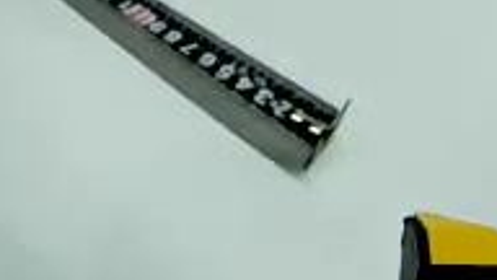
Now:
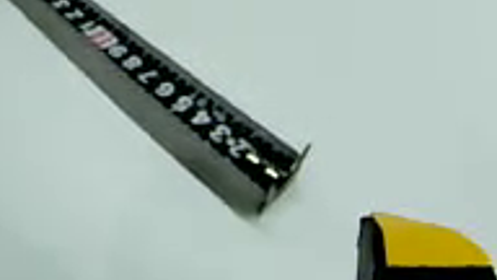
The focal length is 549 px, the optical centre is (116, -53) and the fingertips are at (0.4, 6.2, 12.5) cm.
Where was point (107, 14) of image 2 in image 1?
out of view
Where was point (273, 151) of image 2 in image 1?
[315, 110]
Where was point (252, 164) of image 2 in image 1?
[296, 123]
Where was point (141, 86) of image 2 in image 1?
[184, 58]
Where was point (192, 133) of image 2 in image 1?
[238, 98]
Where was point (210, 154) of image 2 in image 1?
[256, 116]
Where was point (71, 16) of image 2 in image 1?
out of view
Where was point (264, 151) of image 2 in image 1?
[307, 110]
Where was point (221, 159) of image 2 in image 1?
[267, 120]
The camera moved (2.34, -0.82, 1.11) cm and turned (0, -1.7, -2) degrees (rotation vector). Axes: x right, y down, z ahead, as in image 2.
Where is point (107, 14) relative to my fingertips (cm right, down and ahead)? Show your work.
In image 1: out of view, so can't triangulate
Estimated depth ≈ 24.9 cm
Right of the camera = (x − centre x) × depth ÷ focal length = (107 − 116) × 24.9 ÷ 549 = -0.4 cm
Down from the camera = (y − centre y) × depth ÷ focal length = (14 − (-53)) × 24.9 ÷ 549 = 3.0 cm
From the fingertips = (right, down, depth) − fingertips = (-0.4, 3.0, 24.9) − (0.4, 6.2, 12.5) = (-0.8, -3.2, 12.4) cm
Is that point where the fingertips would close? no
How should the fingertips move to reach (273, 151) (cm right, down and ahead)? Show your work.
In image 1: (315, 110)
Lens distortion: large, but it mostly cancels out here
Corrected for the turn = (315, 110) rotated by (0, 1.7, 2) degrees = (328, 119)
Parallax in x = 328 − 273 = 55 px
Pixels from centre = 328 − 116 = 212 px
Depth = (focal length × move right − pixels from centre × move ahead) ÷ parallax = (549 × 2.34 − 212 × 1.11) ÷ 55 = (1284.66 − 235.32) ÷ 55 = 1049.34 ÷ 55 = 19.1 cm
Right of the camera ≈ 5.9 cm
Down from the camera ≈ 7.7 cm
From the fingertips = (right, down, depth) − fingertips = (5.9, 7.7, 19.1) − (0.4, 6.2, 12.5) = (5.5, 1.5, 6.6) cm
Is that point where the fingertips would close? no
